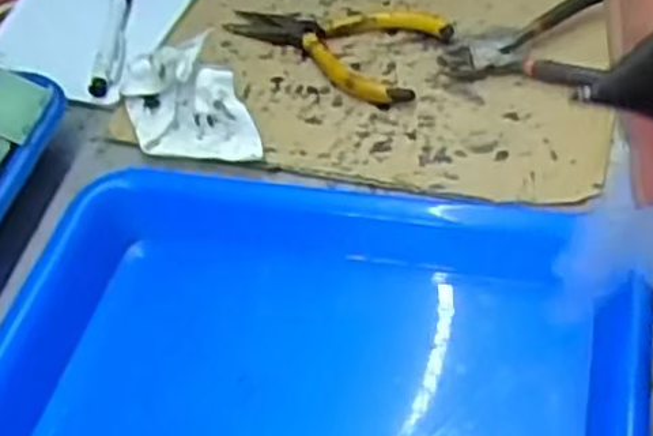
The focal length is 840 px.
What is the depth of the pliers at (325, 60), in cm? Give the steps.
Edges: (226, 29), (453, 26)
Actual size across the view ≈ 12.5 cm
Apparent size = √((453 - 226)² + (29 - 26)²) = 227 px
Distance = focal length · actual size / apparent size = 840 · 12.5 / 227 = 46.3 cm
